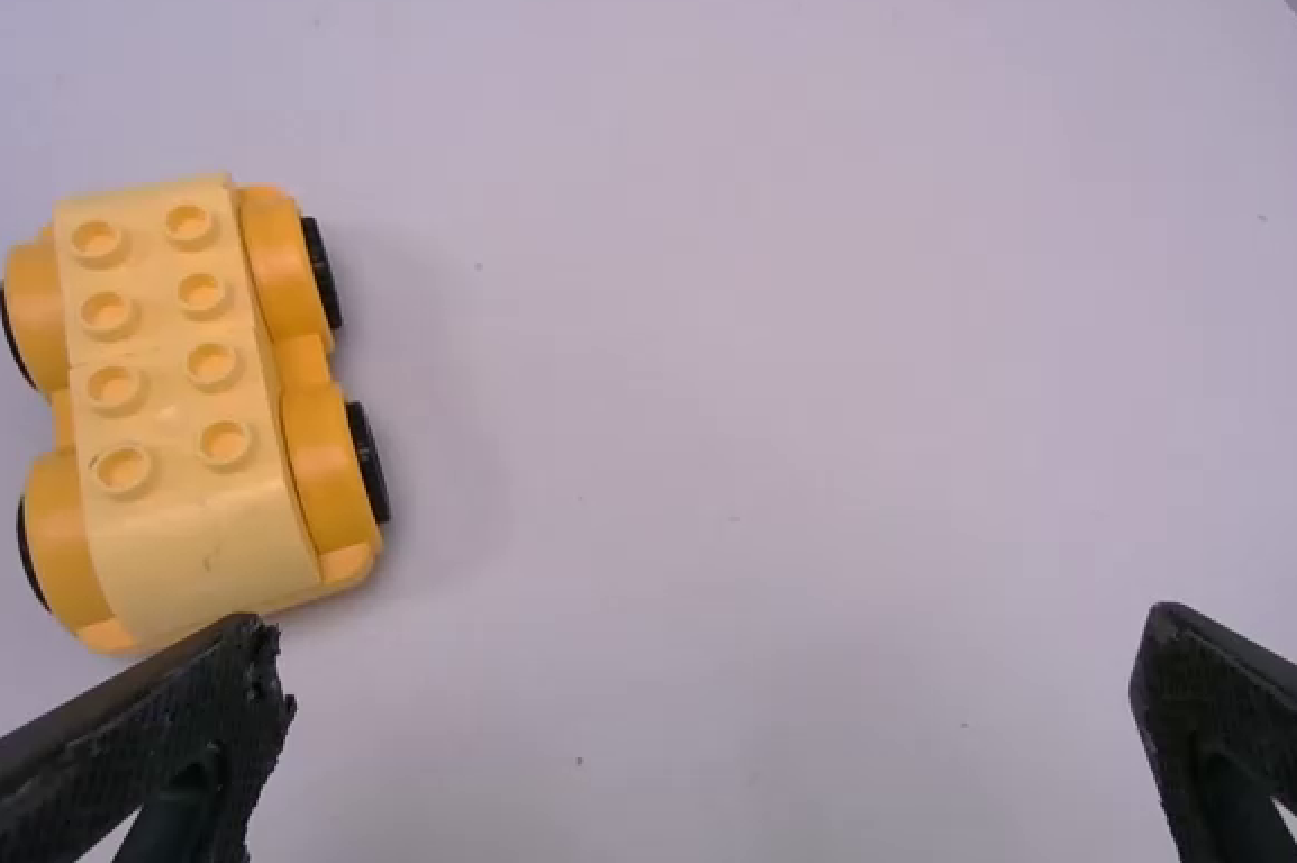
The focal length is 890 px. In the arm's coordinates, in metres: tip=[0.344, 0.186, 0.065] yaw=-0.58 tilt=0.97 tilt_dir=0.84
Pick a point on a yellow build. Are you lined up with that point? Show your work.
Yellow build: pixel (207, 488)
Where the gripper would land if lowered straight down: (603, 737)
Gap right in the picture ≈ -0.074 m
Gap up in the picture ≈ 0.035 m
Picture right, in the arm's axes = (cos(yaw), sin(yaw)) = (cos(-0.58), sin(-0.58)) = (0.836, -0.548)
Picture up, in the arm's axes = (-sin(yaw), cos(yaw)) = (0.548, 0.836)
Move = gap right * picture right + gap up * picture up = -0.074 * (0.836, -0.548) + 0.035 * (0.548, 0.836) = (-0.043, 0.070) m
New position = tip + move = (0.344, 0.186) + (-0.043, 0.070) = (0.301, 0.256) m
Distance to move = sqrt((-0.043)^2 + 0.070^2) = 0.082 m
Lined up (within 0.02 m)? 0.082 >= 0.02, so no
